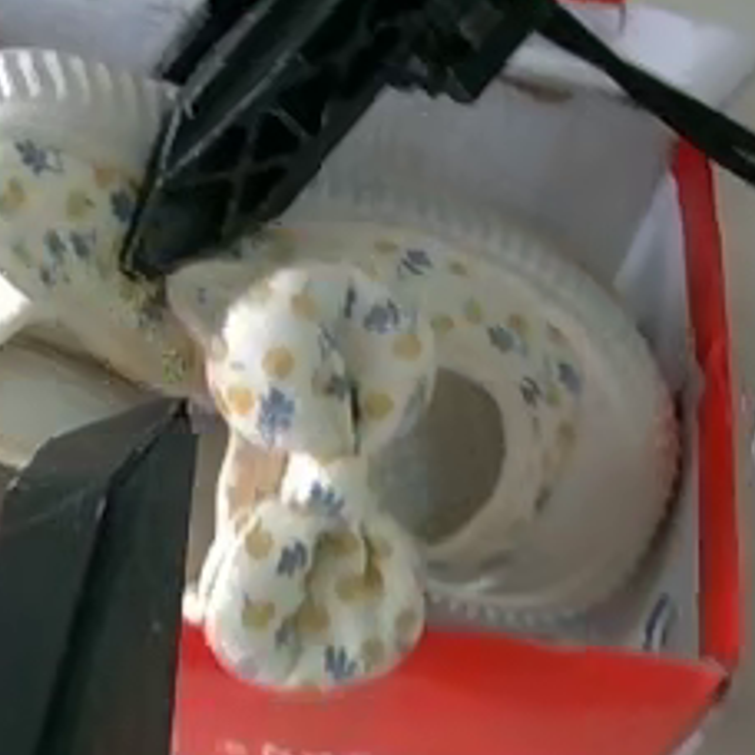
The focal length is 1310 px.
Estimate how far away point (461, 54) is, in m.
0.22
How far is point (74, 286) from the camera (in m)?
0.20
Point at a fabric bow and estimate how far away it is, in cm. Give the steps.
Pixel: (319, 365)
Opposite edges: (307, 685), (325, 265)
Size in pixels = √((325 − 307)² + (685 − 265)²) = 420 px
Real size ≈ 6.3 cm
Distance from the camera = focal length × real size ÷ size in pixels = 1310 × 6.3 ÷ 420 = 19.6 cm
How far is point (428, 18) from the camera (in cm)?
21.2
